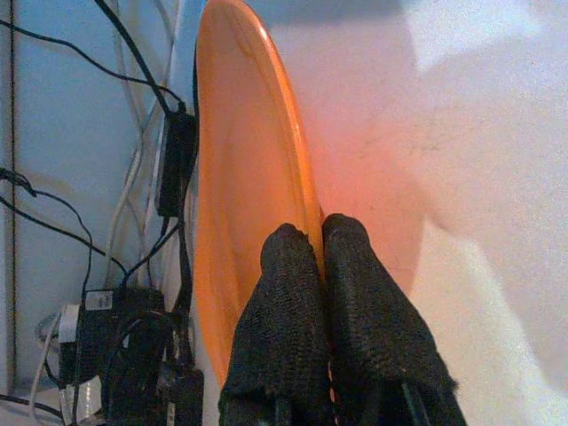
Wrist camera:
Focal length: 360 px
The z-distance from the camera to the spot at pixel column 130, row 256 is 533 millimetres.
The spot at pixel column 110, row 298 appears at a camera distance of 502 millimetres.
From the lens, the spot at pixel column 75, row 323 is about 472 millimetres away.
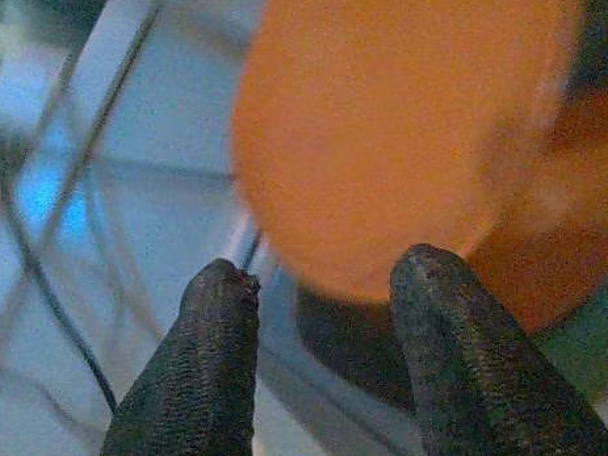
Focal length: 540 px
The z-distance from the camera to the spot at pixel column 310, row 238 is 281 millimetres.
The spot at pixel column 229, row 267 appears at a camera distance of 97 millimetres.
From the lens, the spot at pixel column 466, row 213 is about 191 millimetres away.
